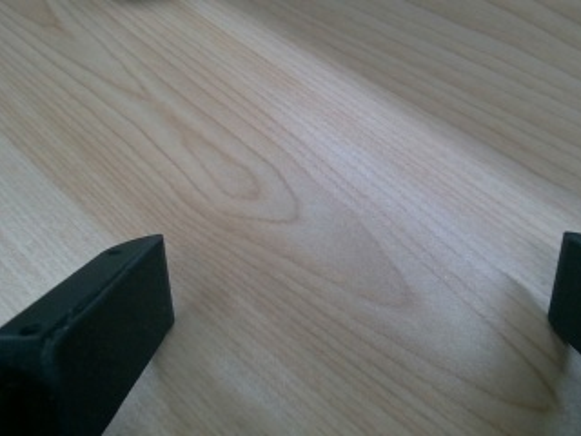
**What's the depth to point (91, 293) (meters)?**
Roughly 0.059 meters.

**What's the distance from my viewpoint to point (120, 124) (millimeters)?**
Roughly 110 millimeters.

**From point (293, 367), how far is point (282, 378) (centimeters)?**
About 0.3 centimeters apart.

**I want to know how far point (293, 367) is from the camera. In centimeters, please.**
Somewhere near 8.0 centimeters.

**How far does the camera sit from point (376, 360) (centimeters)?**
It's about 7.9 centimeters away.

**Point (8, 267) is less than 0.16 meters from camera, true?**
yes

